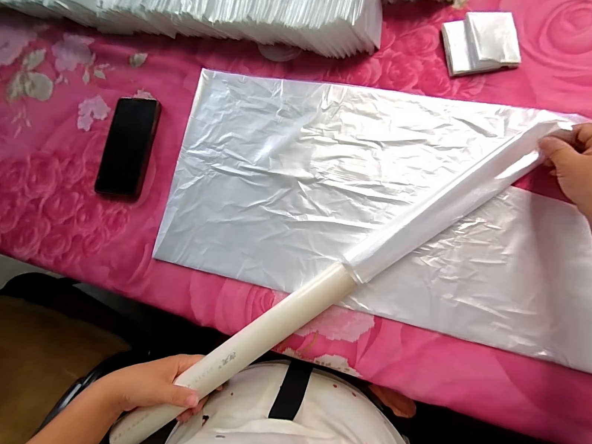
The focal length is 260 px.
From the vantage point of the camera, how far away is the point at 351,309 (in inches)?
13.01

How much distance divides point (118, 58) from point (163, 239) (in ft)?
1.056

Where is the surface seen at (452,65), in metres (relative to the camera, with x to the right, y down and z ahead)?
(0.215, -0.215, 0.351)

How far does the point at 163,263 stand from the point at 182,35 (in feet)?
1.245

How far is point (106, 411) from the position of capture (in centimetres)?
28.1

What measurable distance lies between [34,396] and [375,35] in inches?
40.99

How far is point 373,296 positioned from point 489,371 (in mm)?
152

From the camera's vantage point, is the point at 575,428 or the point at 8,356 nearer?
the point at 575,428

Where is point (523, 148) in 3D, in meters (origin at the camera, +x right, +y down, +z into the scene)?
(0.275, -0.089, 0.310)

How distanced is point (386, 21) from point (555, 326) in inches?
18.16

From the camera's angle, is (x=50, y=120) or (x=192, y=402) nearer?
(x=192, y=402)

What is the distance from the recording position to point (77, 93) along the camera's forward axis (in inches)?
17.00

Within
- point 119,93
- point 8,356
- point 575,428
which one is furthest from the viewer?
point 8,356

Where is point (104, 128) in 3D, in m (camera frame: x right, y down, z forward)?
(-0.312, -0.152, 0.416)

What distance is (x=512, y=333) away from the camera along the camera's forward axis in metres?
0.299

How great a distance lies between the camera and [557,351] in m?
0.291

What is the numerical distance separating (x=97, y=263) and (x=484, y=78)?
617 mm

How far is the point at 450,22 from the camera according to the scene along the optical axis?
360mm

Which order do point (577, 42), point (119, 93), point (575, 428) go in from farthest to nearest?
point (119, 93), point (577, 42), point (575, 428)

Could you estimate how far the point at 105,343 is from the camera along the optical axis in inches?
22.89

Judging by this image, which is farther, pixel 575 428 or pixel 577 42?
pixel 577 42

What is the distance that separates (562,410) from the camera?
0.942ft

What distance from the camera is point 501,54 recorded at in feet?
1.112
